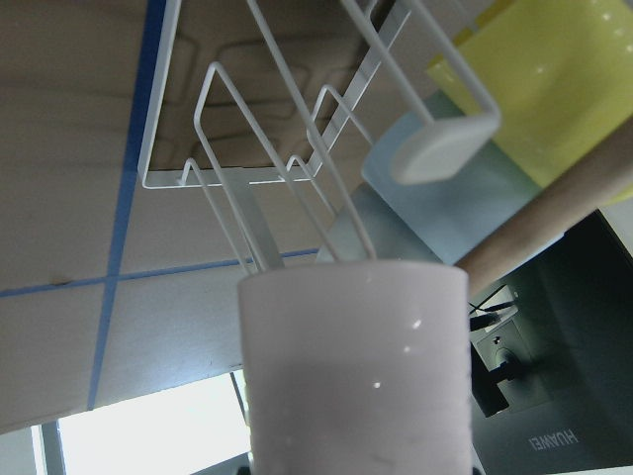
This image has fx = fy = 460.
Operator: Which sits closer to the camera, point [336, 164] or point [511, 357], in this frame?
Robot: Point [336, 164].
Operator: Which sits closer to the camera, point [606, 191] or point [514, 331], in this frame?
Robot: Point [606, 191].
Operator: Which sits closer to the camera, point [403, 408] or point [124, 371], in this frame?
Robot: Point [403, 408].
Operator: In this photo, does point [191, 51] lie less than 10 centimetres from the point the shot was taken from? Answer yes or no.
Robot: No.
